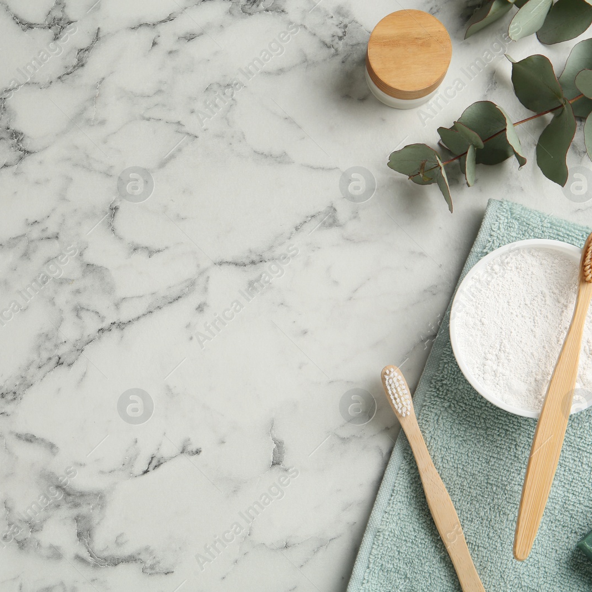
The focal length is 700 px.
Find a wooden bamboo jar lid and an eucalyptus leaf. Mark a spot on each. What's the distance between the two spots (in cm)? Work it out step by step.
Wooden bamboo jar lid: at (408, 57), depth ≈ 39.0 cm
Eucalyptus leaf: at (557, 146), depth ≈ 38.5 cm
Gap in the image plane ≈ 9.6 cm
Depth gap = 39.0 - 38.5 = 0.5 cm
Total distance = √(gap in the image plane² + depth gap²) = √(9.6² + 0.5²) = 9.6 cm
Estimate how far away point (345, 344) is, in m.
0.407
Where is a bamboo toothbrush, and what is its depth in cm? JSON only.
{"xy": [557, 401], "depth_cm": 35.7}
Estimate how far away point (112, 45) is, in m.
0.423
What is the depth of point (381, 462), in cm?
40.2
